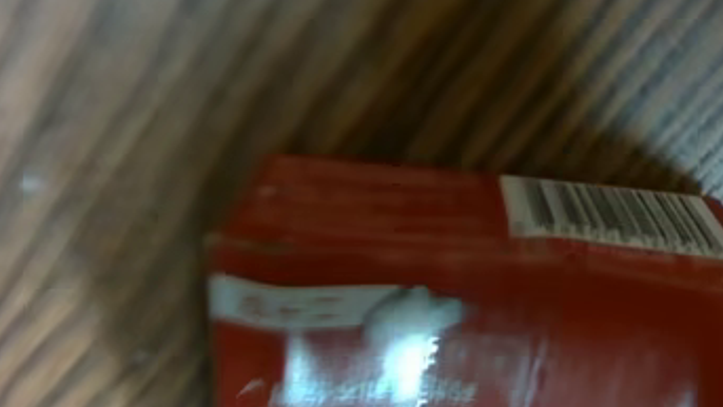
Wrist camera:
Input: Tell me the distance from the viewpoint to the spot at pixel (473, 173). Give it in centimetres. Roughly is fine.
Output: 10 cm
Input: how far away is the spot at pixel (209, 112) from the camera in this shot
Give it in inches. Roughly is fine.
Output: 4 in
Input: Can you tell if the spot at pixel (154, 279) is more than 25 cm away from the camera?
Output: No
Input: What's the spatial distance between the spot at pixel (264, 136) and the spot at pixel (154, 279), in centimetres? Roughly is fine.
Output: 3 cm
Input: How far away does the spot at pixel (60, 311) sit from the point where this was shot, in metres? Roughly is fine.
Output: 0.12 m
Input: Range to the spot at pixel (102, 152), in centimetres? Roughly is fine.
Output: 11 cm
